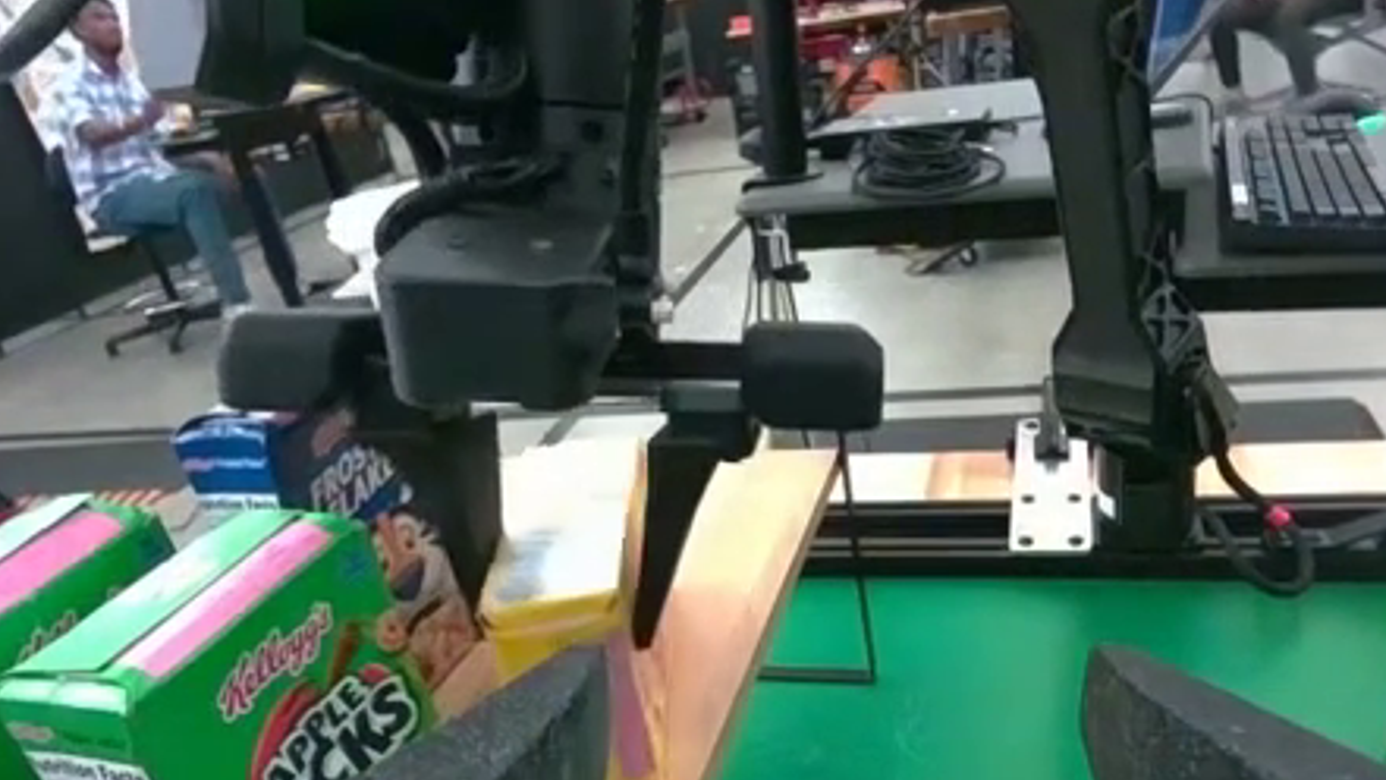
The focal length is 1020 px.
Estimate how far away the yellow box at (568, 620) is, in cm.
28.7
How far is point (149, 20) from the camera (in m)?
0.228
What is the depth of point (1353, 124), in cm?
118.4
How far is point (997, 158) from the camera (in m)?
1.015
